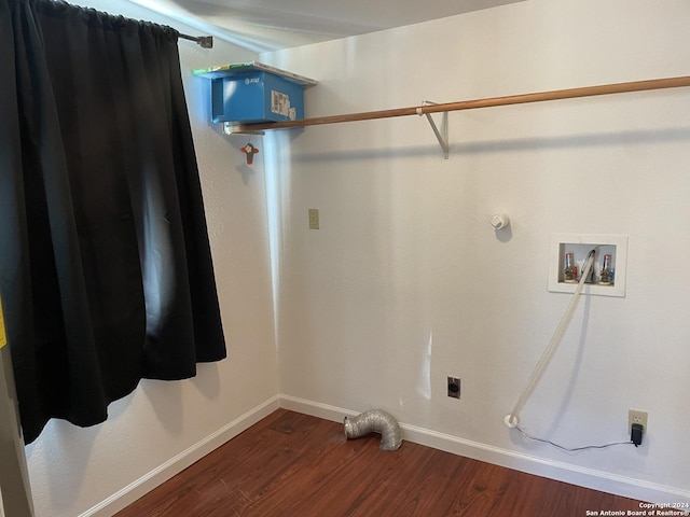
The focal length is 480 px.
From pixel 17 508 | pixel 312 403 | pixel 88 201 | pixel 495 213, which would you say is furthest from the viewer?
pixel 312 403

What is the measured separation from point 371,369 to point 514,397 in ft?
2.43

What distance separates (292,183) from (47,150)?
4.23ft

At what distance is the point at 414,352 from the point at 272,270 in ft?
3.14

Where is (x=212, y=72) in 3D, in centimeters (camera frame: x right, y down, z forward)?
(-61, -86, 223)

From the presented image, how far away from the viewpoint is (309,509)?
2029 millimetres

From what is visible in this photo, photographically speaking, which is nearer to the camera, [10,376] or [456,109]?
[10,376]

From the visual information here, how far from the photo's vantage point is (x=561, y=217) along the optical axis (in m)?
2.01

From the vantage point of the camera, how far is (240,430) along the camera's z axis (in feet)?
8.75

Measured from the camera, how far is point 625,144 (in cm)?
186

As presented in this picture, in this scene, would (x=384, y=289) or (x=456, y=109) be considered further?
(x=384, y=289)

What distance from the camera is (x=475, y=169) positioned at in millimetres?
2160

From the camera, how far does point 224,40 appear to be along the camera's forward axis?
8.04 feet

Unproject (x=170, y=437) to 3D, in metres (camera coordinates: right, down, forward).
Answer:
(-0.82, 0.85, 2.28)

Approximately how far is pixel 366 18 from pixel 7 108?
143 centimetres

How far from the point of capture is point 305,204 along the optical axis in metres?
2.65

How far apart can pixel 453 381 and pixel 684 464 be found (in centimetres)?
95

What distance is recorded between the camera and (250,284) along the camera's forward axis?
268 centimetres

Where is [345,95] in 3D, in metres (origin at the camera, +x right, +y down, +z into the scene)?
(0.00, -0.83, 2.45)

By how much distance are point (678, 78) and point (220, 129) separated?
1.92 meters

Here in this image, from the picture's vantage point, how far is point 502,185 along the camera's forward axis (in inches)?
83.0

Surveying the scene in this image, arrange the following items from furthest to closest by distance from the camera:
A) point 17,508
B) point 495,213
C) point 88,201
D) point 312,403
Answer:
point 312,403
point 495,213
point 88,201
point 17,508
